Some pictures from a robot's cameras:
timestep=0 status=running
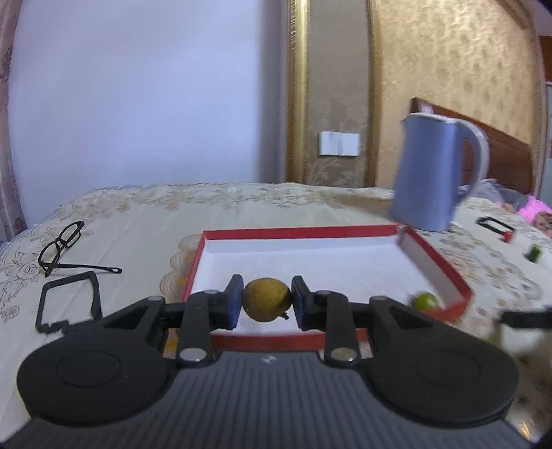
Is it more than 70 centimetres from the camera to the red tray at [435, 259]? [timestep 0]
No.
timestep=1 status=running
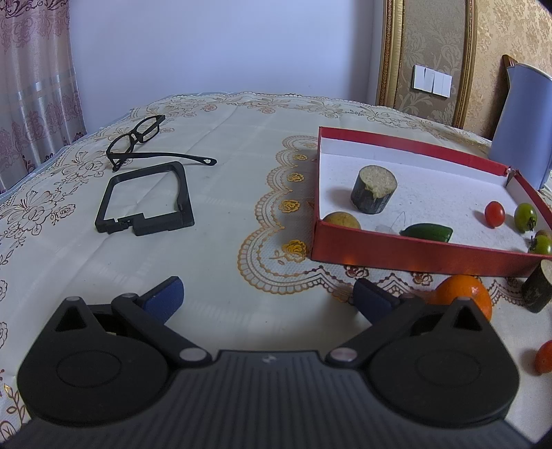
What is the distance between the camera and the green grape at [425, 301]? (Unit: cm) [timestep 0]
21.9 centimetres.
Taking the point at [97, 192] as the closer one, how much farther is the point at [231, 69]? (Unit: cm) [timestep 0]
20.4 centimetres.
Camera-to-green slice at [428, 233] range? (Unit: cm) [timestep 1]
15.8 centimetres.
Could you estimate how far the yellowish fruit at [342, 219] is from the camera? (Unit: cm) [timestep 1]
16.6 centimetres.
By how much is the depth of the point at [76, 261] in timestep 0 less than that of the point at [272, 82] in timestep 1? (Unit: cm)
51.2 centimetres.
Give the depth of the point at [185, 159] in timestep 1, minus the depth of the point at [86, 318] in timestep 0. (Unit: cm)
8.5 centimetres.
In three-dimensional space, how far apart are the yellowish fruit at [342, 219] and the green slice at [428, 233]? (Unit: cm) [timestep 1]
6.6 centimetres.
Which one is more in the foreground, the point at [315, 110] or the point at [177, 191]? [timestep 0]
The point at [177, 191].
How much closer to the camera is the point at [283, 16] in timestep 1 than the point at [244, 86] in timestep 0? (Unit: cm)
19.9 centimetres.
